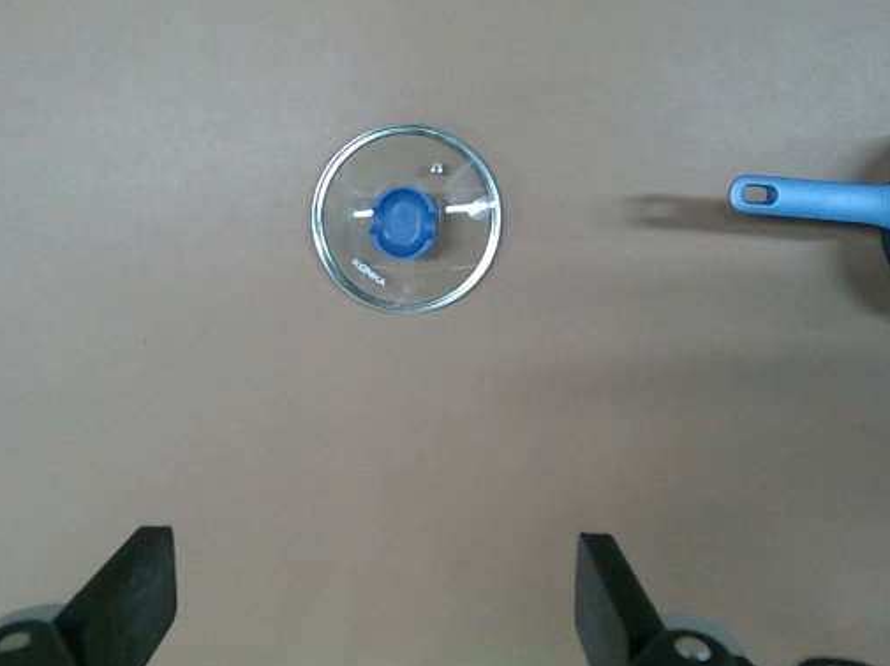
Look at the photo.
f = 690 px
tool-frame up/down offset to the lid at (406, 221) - 10 centimetres up
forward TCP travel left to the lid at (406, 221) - 42 centimetres
